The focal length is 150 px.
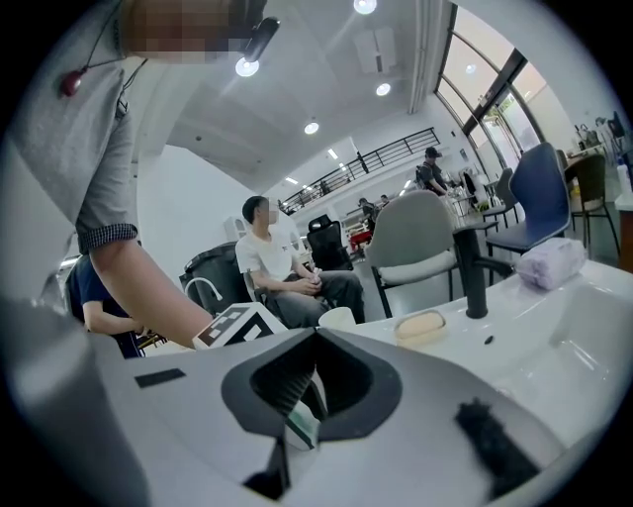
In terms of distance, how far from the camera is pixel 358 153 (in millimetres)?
4924

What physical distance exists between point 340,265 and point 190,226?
2248 mm

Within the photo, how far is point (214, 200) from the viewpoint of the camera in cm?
238.6

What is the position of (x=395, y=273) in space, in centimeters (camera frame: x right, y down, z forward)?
(38.6, 9.6, 71.1)

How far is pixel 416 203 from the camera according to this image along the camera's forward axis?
461 mm

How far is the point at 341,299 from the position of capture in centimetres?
78.8

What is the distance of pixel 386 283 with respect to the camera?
759 millimetres

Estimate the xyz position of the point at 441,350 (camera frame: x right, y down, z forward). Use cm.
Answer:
(20.9, 16.3, 18.6)

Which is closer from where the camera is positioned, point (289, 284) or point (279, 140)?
point (289, 284)

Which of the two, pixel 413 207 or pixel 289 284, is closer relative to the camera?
pixel 413 207

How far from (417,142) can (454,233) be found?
6.170m

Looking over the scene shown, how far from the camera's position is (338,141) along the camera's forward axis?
516.4 cm

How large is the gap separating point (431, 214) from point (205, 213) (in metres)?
2.946

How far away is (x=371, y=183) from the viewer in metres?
4.730

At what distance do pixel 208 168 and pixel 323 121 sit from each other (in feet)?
14.232

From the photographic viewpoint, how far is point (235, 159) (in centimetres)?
465.9

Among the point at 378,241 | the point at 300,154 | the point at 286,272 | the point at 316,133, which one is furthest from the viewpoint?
the point at 300,154
